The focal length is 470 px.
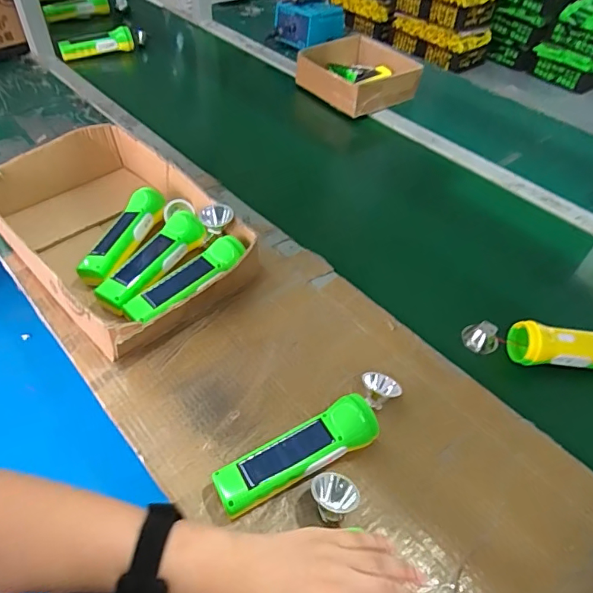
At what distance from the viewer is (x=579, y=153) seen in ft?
2.938

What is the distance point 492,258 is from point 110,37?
96.4 centimetres

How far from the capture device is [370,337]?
0.582 metres

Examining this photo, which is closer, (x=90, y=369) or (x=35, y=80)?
(x=90, y=369)

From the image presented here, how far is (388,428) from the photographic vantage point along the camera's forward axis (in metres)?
0.502

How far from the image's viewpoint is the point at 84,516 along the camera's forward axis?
32.9 centimetres

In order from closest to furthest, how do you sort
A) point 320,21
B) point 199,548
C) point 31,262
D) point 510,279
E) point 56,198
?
point 199,548
point 31,262
point 56,198
point 510,279
point 320,21

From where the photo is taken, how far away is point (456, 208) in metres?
0.901

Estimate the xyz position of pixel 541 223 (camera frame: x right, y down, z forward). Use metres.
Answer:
(0.441, -0.131, 0.838)

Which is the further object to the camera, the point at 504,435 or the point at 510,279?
the point at 510,279

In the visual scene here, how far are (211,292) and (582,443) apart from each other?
1.631 ft

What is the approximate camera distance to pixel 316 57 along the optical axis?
1.046 metres

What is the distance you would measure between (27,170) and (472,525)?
2.384ft

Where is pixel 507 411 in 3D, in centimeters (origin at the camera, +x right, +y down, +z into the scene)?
(23.5, 12.8, 51.9)

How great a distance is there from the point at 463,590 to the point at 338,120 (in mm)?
869

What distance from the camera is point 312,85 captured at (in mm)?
976

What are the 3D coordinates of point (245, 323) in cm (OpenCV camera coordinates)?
(-6.4, 3.4, 58.5)

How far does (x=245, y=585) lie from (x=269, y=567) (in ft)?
0.063

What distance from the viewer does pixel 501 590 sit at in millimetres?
407

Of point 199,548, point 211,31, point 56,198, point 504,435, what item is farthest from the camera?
point 211,31

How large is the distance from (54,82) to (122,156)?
39.2 cm

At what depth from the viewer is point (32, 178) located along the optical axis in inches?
27.09

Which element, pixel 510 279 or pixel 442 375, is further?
pixel 510 279
